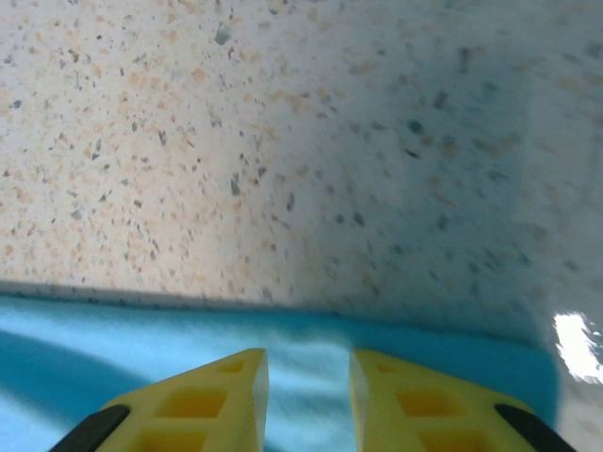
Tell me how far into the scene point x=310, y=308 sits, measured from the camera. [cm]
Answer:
About 10.1cm.
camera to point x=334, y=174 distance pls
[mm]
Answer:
Estimated at 88mm.
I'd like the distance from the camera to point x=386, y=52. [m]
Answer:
The depth is 0.077m.
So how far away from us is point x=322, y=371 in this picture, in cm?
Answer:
Somewhere near 10.0cm.
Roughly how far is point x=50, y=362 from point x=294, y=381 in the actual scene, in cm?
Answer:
The distance is about 9.6cm.
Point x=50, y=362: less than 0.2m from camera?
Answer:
Yes.
